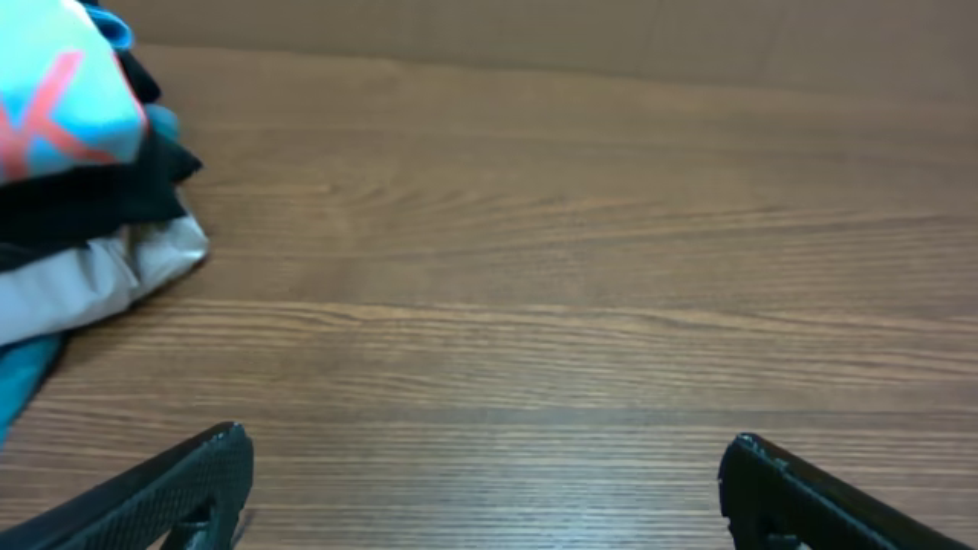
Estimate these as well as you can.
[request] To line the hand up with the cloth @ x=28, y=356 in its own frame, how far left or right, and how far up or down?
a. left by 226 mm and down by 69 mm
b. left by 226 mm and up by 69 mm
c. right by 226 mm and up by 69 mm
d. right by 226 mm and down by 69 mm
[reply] a.
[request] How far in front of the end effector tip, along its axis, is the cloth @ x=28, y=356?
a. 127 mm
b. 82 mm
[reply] a.
